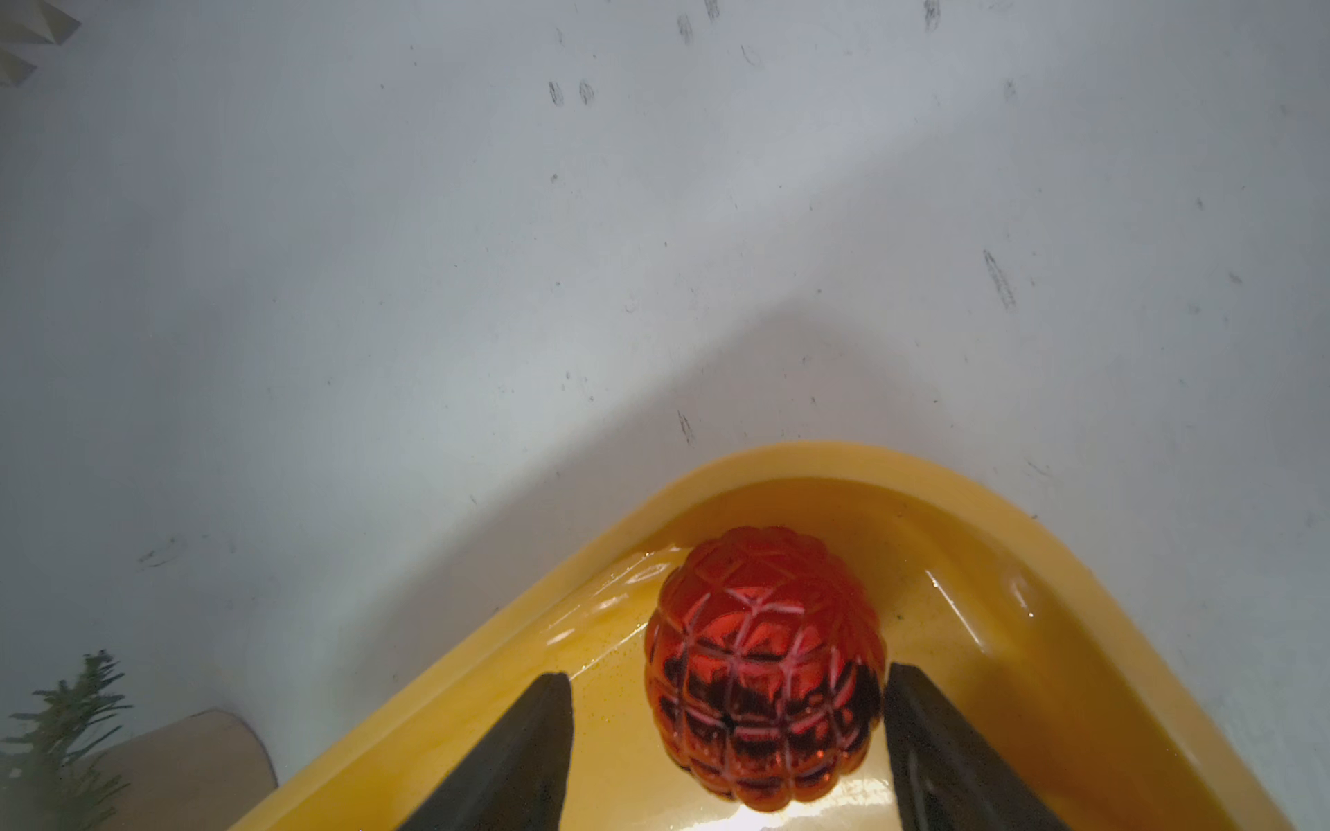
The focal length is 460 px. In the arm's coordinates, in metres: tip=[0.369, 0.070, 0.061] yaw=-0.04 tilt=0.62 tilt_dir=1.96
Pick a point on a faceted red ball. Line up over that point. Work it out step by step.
Faceted red ball: at (764, 642)
Spot straight below the gripper: (709, 695)
Error right in the image ≈ 0.012 m
Error up in the image ≈ 0.011 m
Image right, in the arm's axes = (cos(yaw), sin(yaw)) = (cos(-0.04), sin(-0.04)) = (0.999, -0.040)
Image up, in the arm's axes = (-sin(yaw), cos(yaw)) = (0.040, 0.999)
Move = error right × image right + error up × image up = 0.012 × (0.999, -0.040) + 0.011 × (0.040, 0.999) = (0.012, 0.011) m
Goal = tip + move = (0.369, 0.070) + (0.012, 0.011) = (0.381, 0.081) m
Distance to move = √(0.012² + 0.011²) = 0.016 m
Lined up to begin with (within 0.02 m)? 0.016 < 0.02, so yes
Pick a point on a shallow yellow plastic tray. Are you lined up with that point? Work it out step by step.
Shallow yellow plastic tray: at (990, 604)
Spot straight below the gripper: (709, 695)
Error right in the image ≈ 0.066 m
Error up in the image ≈ 0.010 m
Image right, in the arm's axes = (cos(yaw), sin(yaw)) = (cos(-0.04), sin(-0.04)) = (0.999, -0.040)
Image up, in the arm's axes = (-sin(yaw), cos(yaw)) = (0.040, 0.999)
Move = error right × image right + error up × image up = 0.066 × (0.999, -0.040) + 0.010 × (0.040, 0.999) = (0.066, 0.007) m
Goal = tip + move = (0.369, 0.070) + (0.066, 0.007) = (0.435, 0.077) m
Distance to move = √(0.066² + 0.007²) = 0.066 m
Lined up (within 0.02 m)? 0.066 ≥ 0.02, so no
